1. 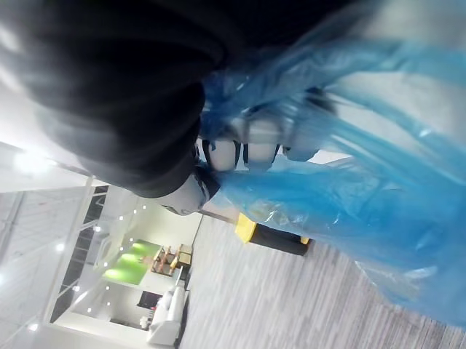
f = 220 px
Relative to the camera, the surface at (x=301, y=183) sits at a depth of 93 millimetres.
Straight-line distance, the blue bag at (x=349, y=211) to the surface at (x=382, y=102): 42 millimetres.
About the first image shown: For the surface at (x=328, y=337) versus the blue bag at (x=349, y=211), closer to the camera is the blue bag at (x=349, y=211).
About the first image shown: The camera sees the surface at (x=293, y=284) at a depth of 1380 millimetres.
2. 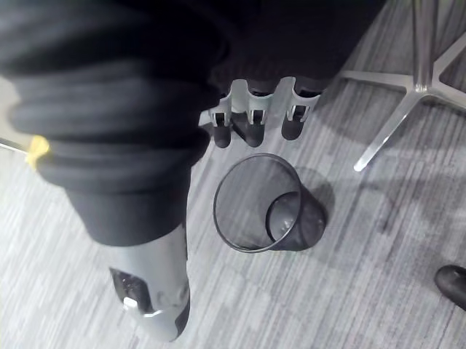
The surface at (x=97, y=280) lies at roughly 1235 millimetres from the camera.
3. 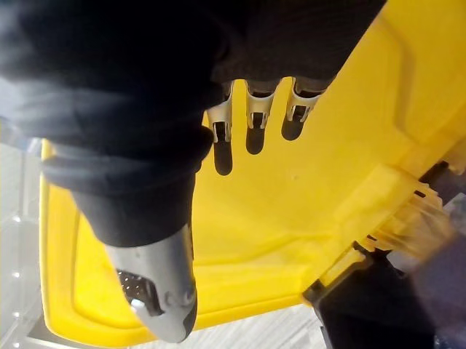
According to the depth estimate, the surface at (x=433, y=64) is 192 millimetres from the camera.
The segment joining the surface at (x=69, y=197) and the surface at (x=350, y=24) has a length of 160 millimetres.
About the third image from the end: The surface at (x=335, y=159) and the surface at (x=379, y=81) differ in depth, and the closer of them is the surface at (x=379, y=81).
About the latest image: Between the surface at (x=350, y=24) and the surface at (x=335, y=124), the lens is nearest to the surface at (x=350, y=24).
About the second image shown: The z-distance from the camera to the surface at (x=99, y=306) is 1138 millimetres.
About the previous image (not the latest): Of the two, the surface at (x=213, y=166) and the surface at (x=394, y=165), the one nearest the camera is the surface at (x=394, y=165).
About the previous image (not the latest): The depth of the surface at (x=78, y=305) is 1252 millimetres.
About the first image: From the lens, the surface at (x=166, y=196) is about 77 millimetres away.
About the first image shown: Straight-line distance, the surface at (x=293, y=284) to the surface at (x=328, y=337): 399 millimetres.
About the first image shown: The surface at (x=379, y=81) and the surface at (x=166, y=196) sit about 77 millimetres from each other.
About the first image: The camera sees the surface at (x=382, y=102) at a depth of 72 millimetres.
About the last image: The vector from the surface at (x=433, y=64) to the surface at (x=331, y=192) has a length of 146 millimetres.
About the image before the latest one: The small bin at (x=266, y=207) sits 652 millimetres from the camera.
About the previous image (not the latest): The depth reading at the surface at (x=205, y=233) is 882 millimetres.
